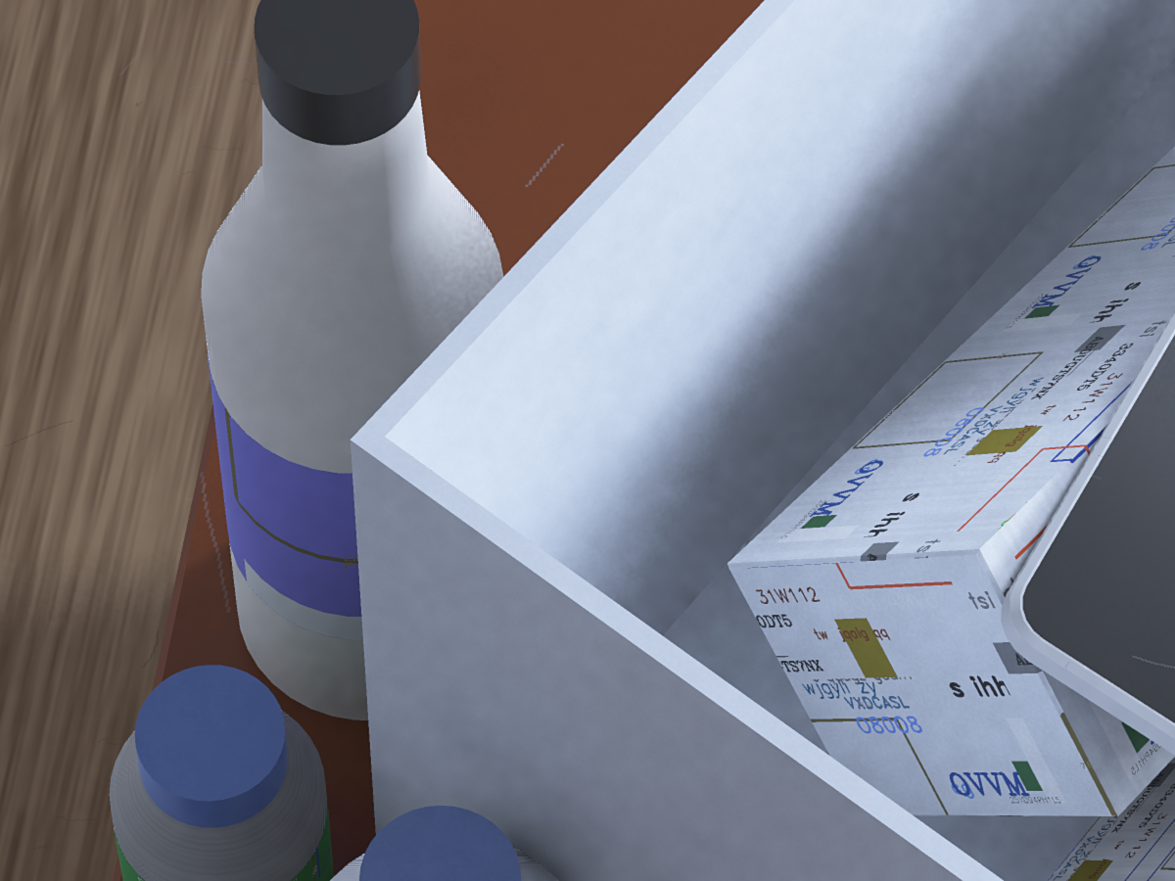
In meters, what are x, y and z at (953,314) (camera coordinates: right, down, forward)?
(0.084, -0.029, 1.108)

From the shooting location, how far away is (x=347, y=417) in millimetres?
939

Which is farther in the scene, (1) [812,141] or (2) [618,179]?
(1) [812,141]

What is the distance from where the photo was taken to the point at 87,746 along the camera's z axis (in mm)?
1949

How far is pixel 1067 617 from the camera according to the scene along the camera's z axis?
914mm

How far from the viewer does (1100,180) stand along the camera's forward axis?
1.126 metres

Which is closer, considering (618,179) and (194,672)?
(618,179)

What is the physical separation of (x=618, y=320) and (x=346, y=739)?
180 mm

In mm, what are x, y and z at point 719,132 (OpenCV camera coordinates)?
(25, -57, 898)

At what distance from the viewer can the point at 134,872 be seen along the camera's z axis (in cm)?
98.6

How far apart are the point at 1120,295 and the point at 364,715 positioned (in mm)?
193

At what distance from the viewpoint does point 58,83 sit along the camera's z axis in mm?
2102

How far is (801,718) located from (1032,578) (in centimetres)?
15.2

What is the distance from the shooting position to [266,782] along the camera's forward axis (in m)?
0.958

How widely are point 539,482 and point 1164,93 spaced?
26.9 centimetres

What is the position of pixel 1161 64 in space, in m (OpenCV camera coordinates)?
(0.136, -0.089, 1.136)

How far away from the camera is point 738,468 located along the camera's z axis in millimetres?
1040

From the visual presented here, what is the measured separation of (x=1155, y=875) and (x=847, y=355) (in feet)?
0.531

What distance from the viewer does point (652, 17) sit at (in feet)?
3.774

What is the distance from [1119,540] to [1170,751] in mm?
42

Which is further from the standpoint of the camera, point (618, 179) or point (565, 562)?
point (565, 562)
